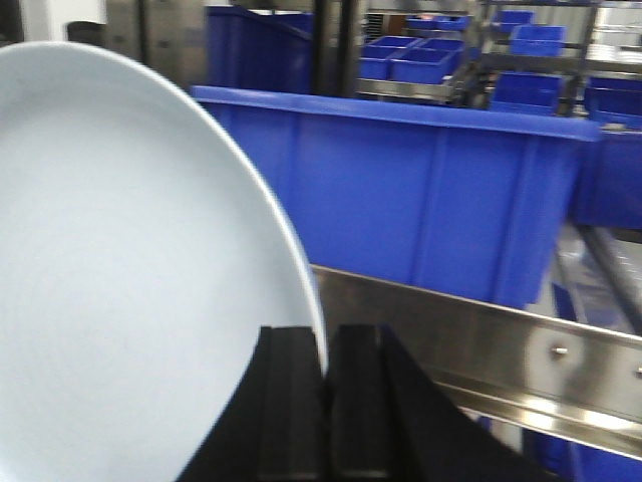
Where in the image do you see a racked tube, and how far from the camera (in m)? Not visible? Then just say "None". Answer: None
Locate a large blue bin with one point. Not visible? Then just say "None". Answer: (401, 191)
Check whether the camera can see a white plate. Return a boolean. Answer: True
